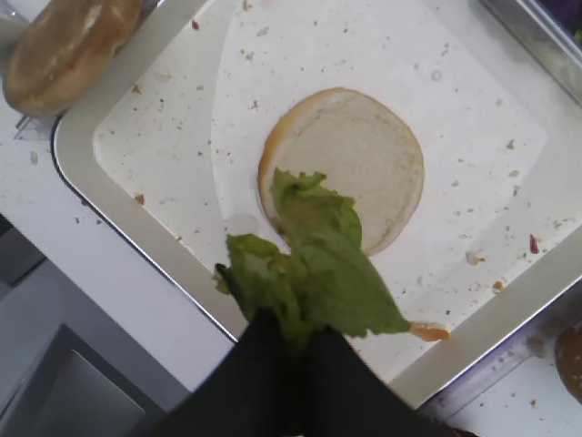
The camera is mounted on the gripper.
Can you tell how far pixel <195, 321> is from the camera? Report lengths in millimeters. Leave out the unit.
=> 278
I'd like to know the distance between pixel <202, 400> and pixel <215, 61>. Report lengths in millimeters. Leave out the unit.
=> 211
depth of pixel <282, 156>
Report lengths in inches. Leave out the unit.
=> 9.5
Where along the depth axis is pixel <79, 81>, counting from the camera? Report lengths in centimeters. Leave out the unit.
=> 19.7
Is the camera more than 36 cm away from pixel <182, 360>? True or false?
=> False.
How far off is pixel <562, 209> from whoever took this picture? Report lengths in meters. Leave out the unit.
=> 0.250
